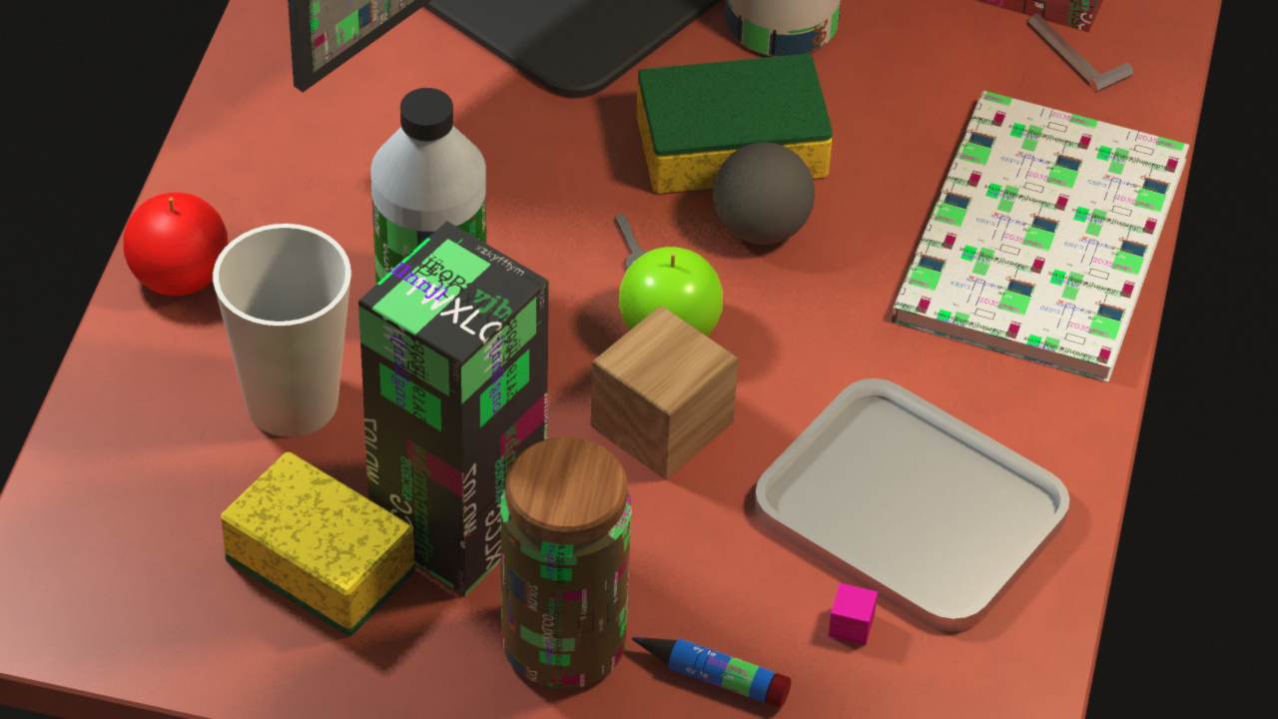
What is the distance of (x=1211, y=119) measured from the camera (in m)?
3.484

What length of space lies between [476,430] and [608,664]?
15.5 centimetres

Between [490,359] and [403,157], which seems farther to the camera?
[403,157]

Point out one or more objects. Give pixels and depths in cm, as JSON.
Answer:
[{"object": "book", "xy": [1041, 236], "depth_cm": 213.4}, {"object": "tray", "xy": [912, 503], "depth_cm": 200.8}]

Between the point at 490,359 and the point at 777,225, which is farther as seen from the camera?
the point at 777,225

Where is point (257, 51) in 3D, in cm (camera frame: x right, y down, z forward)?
(-24.5, -19.8, 224.1)

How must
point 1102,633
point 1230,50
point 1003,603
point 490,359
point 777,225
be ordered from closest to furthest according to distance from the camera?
point 490,359, point 1003,603, point 777,225, point 1102,633, point 1230,50

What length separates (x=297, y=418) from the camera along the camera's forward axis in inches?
79.45

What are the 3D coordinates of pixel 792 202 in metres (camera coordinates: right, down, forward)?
(0.092, -0.095, 2.102)

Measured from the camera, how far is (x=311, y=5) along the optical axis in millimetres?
2066

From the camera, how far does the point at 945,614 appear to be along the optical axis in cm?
194.5

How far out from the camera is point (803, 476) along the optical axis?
79.50 inches

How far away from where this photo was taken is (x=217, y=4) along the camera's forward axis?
355.4 centimetres

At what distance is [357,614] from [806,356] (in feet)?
1.082

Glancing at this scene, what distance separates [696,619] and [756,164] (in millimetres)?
304

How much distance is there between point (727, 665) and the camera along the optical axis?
1912mm

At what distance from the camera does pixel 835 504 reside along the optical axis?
2006 millimetres

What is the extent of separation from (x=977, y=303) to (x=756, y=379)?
14.4 cm
